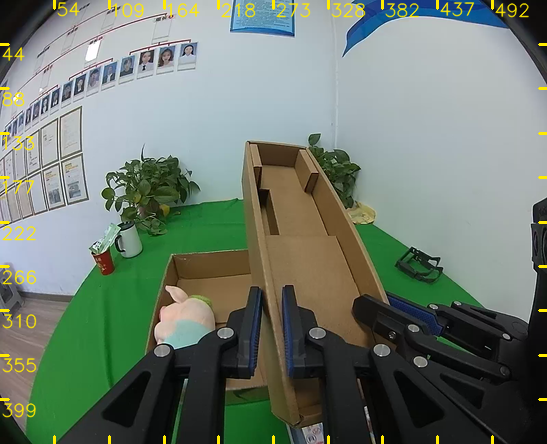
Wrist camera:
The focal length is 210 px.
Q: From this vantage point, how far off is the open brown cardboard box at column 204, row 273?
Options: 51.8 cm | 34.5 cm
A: 51.8 cm
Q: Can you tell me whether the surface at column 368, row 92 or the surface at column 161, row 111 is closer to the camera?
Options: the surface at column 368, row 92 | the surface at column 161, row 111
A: the surface at column 368, row 92
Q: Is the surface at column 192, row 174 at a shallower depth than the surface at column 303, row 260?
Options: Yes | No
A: No
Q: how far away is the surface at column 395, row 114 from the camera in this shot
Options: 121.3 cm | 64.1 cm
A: 64.1 cm
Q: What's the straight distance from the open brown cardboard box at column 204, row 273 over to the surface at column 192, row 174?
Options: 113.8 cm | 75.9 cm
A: 75.9 cm
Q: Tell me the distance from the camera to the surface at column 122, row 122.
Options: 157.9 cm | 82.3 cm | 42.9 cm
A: 82.3 cm
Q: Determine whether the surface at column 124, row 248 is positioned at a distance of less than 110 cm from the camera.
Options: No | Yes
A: Yes
